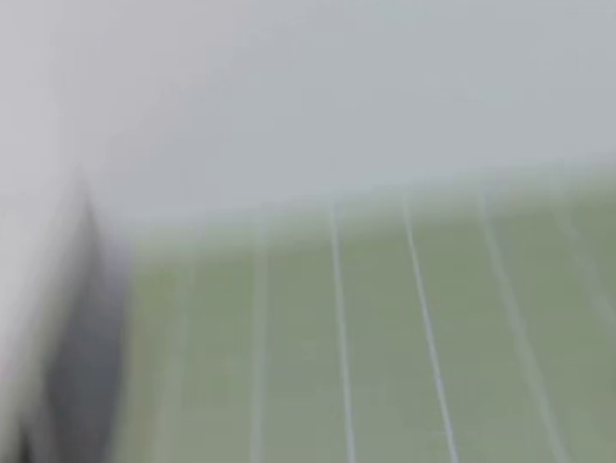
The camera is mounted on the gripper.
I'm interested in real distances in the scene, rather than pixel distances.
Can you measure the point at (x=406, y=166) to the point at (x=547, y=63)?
It comes to 0.120 m.
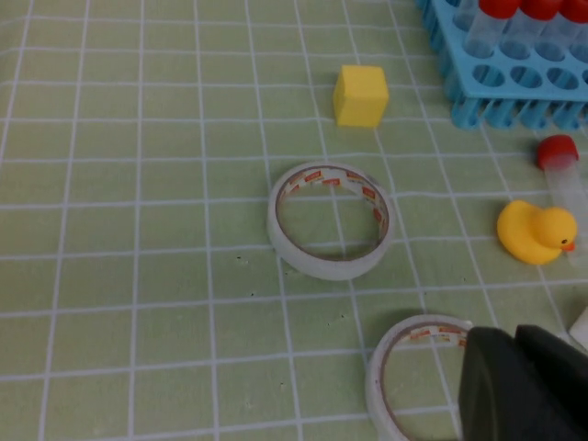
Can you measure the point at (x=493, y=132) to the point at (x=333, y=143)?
It comes to 0.156 m.
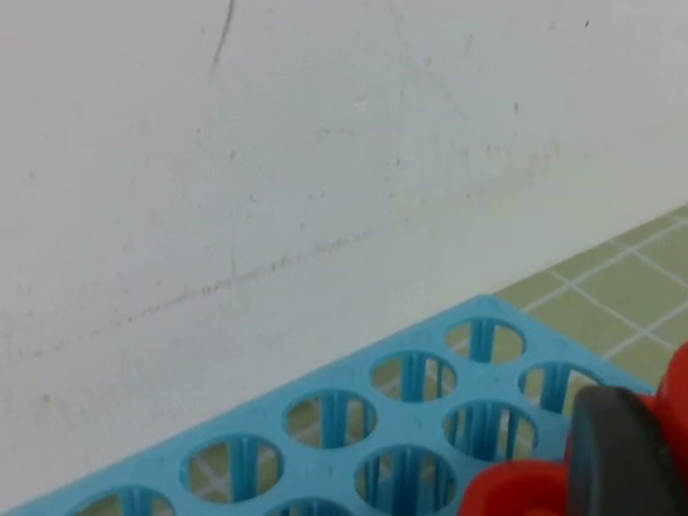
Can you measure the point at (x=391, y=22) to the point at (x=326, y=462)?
It comes to 0.155 m.
